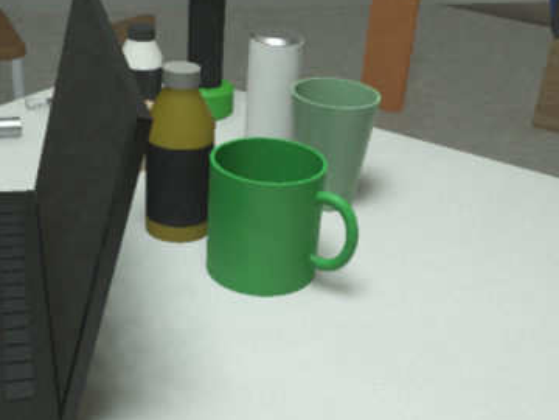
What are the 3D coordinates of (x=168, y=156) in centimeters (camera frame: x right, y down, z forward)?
(-8.9, -4.3, 68.2)

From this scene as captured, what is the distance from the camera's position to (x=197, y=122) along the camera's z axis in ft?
2.223

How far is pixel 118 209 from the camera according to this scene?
17.08 inches

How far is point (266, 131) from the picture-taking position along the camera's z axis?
850mm

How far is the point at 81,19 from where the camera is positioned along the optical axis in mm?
629

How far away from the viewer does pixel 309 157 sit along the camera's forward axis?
676 millimetres

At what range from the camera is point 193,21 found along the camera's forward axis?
939 millimetres

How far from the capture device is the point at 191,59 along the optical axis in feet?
3.147

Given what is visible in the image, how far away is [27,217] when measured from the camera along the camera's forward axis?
28.05 inches

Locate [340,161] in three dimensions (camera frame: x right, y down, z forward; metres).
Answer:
(0.056, -0.044, 0.763)

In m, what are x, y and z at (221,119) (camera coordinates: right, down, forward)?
(-0.067, -0.105, 0.979)

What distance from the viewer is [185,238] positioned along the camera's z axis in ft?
2.351
